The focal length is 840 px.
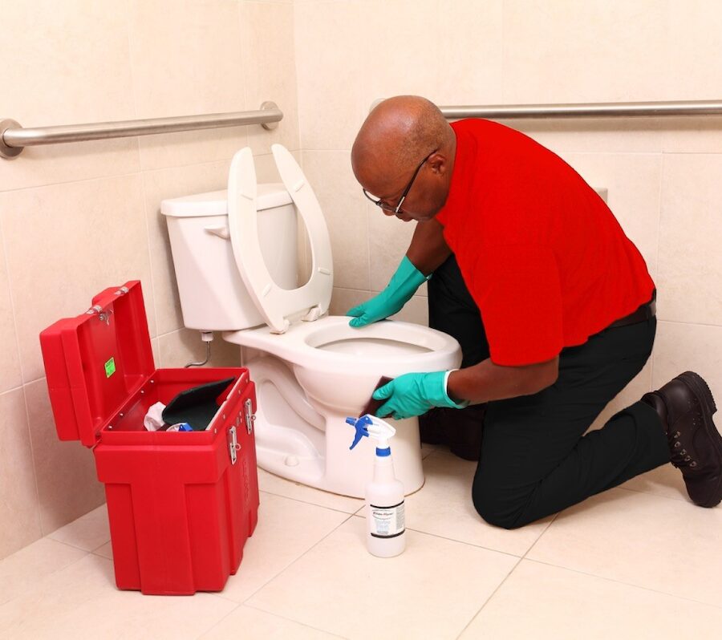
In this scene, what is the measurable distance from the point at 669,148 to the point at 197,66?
1.12 meters

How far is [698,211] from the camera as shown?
189 centimetres

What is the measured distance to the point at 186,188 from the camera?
2039mm

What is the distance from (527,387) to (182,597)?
72cm

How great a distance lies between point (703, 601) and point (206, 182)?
1.43 metres

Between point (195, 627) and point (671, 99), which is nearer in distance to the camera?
point (195, 627)

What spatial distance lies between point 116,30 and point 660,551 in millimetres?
1536

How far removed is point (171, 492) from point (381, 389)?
46 centimetres

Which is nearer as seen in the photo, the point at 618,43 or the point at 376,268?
the point at 618,43

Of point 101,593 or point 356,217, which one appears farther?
point 356,217

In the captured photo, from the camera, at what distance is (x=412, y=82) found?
85.6 inches

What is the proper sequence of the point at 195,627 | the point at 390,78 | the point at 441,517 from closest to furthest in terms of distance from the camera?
1. the point at 195,627
2. the point at 441,517
3. the point at 390,78

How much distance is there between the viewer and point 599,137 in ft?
6.41

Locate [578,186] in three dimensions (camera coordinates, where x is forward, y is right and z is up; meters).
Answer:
(1.58, 0.41, 0.25)

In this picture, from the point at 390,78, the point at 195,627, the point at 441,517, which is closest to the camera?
the point at 195,627

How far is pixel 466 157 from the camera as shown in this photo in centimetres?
151

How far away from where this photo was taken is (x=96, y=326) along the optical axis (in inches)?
60.4

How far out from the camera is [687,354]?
198 centimetres

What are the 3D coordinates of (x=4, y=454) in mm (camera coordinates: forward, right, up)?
(1639, -694, -261)

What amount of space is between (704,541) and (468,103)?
1148 millimetres

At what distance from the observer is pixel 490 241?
1436mm

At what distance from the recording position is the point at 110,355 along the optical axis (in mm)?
1595

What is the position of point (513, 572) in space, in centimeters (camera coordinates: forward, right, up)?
(155, 28, -46)
